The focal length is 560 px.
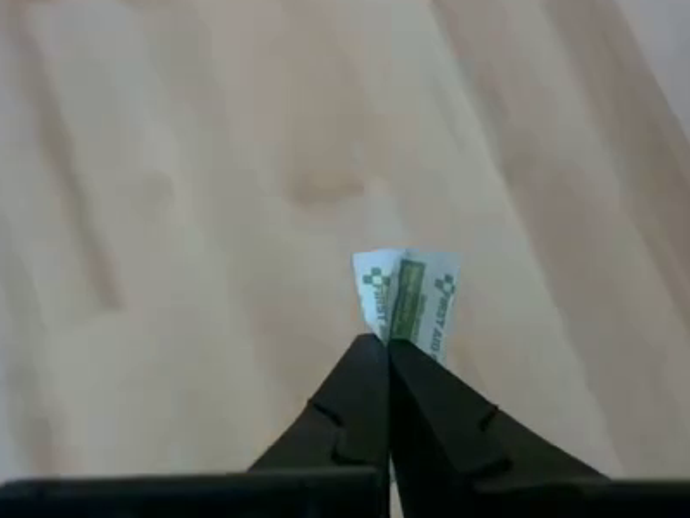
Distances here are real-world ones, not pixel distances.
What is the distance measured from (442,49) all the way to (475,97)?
2.6 centimetres

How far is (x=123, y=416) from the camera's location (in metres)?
0.244

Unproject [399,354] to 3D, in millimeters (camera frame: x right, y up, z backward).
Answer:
(9, -17, -97)

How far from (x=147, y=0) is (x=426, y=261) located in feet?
0.721

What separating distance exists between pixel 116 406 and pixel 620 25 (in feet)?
0.895

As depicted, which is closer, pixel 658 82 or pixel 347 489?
pixel 347 489

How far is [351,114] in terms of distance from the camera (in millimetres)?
245

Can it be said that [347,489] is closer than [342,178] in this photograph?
Yes

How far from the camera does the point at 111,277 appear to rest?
9.82 inches

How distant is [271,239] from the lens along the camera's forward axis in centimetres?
24.4

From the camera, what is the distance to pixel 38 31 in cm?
26.2

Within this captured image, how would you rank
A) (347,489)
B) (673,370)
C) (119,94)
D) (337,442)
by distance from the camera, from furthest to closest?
(119,94) → (673,370) → (337,442) → (347,489)

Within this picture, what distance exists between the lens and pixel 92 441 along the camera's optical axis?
9.64 inches

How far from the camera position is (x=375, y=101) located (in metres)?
0.244

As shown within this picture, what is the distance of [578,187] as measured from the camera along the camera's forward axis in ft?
0.766

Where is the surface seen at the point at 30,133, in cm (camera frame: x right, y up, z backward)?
(-14.7, 5.8, -25.8)

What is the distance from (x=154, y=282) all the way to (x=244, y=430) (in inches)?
3.00

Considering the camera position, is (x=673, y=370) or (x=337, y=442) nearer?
(x=337, y=442)

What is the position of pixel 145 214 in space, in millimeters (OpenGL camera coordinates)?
(-89, 20, -250)

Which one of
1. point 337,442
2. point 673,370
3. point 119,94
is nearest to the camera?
point 337,442

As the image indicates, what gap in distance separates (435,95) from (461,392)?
185 mm

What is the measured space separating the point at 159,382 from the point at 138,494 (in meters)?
0.224

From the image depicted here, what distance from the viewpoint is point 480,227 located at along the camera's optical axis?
23.6cm
